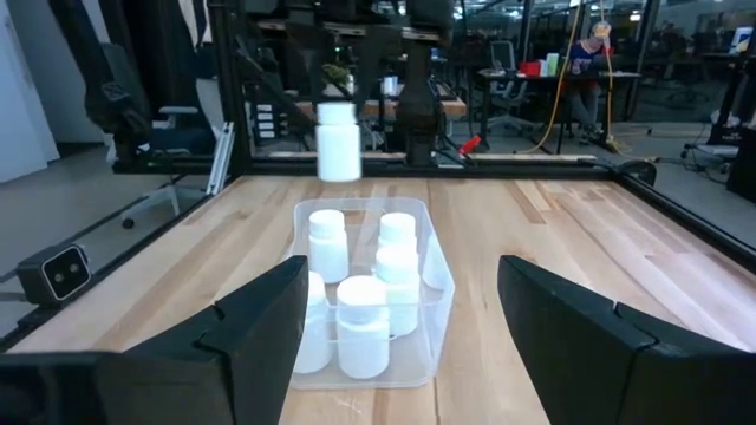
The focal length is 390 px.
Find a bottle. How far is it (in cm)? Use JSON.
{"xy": [363, 335], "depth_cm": 25.6}
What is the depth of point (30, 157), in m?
3.228
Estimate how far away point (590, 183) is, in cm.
69.8
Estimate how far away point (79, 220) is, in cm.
237.7
